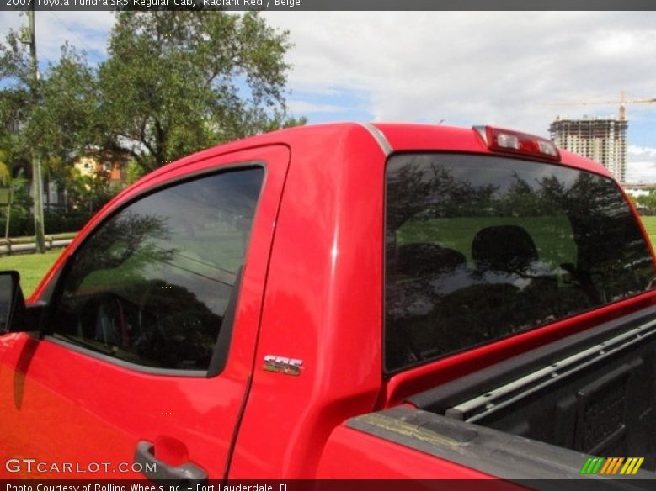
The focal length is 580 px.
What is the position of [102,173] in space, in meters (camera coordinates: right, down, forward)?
(-11.20, -3.57, 29.02)

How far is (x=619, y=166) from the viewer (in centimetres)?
3945

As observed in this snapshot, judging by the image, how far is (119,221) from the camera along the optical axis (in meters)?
2.07

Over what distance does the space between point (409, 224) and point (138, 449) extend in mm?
919

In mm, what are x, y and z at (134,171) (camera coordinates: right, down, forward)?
(-15737, -5989, 47517)

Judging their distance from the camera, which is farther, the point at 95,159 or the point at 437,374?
the point at 95,159

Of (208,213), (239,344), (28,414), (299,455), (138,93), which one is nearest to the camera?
(299,455)

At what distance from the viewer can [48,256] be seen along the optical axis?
20.4 metres

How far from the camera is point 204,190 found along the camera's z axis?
179 cm

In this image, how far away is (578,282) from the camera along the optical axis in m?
2.30

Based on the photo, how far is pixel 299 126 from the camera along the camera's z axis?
164cm

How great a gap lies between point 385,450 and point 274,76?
912 inches

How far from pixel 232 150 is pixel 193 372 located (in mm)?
652

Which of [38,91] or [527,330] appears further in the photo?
[38,91]

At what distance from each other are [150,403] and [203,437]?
271 millimetres

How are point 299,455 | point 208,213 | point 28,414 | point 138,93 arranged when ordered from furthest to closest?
point 138,93
point 28,414
point 208,213
point 299,455

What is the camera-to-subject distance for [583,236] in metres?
2.44

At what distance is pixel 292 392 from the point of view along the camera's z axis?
127 cm

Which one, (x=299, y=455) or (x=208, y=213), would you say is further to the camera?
(x=208, y=213)

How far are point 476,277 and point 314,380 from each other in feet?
2.57

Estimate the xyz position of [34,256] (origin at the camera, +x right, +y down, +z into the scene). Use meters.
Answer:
(-10.41, 0.40, 20.79)

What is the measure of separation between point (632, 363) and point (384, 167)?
132cm

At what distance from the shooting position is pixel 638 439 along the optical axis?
7.24 feet
